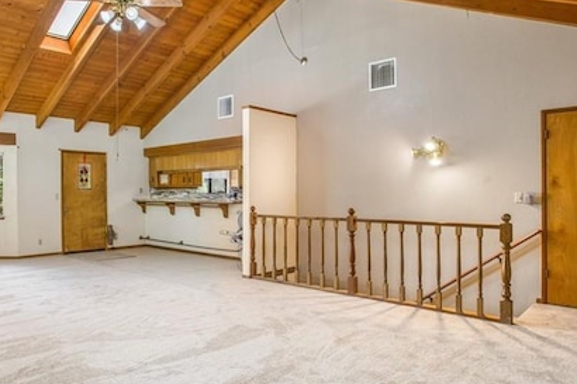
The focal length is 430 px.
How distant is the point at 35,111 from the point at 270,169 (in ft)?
17.4

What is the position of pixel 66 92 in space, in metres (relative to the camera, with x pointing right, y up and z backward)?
(-4.32, 1.94, -8.06)

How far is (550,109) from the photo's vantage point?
5.19 meters

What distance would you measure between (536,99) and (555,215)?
1328 mm

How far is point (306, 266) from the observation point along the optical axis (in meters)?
7.20

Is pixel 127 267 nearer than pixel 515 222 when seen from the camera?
No

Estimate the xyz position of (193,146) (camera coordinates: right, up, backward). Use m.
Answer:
(-2.03, 0.94, -9.00)

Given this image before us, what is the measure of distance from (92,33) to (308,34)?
3571mm

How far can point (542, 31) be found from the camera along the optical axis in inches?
206

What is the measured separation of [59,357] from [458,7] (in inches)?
228

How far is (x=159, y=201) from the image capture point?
9.62 meters

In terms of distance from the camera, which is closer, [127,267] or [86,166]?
[127,267]

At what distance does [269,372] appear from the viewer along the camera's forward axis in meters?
3.01

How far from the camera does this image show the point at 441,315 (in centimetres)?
457

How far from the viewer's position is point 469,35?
5.71 metres

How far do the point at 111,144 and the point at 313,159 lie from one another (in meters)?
5.23

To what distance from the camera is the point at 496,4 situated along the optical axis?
5.36 m

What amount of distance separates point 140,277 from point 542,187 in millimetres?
5368

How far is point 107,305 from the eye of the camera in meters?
4.64

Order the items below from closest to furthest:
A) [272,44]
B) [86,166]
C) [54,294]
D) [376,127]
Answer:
[54,294]
[376,127]
[272,44]
[86,166]

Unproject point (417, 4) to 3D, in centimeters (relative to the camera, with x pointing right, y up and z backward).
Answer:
(169, 249, -613)

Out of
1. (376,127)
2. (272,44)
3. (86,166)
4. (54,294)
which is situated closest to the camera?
(54,294)

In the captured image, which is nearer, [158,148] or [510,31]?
[510,31]
